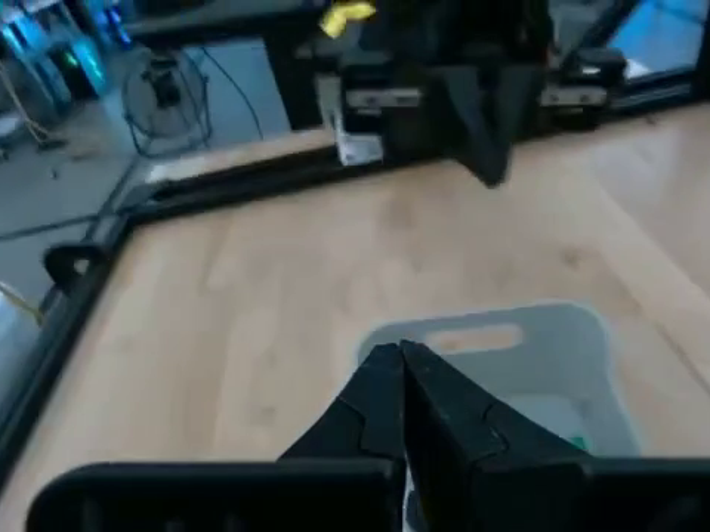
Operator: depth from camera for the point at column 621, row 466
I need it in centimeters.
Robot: 3.6 cm
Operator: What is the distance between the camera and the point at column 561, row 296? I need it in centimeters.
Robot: 37.5 cm
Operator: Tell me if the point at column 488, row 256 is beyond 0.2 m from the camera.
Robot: yep
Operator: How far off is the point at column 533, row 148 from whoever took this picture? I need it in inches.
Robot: 22.3 in
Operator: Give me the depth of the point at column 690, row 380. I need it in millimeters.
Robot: 301 mm
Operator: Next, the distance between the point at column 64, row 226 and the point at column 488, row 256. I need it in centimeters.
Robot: 271.1 cm
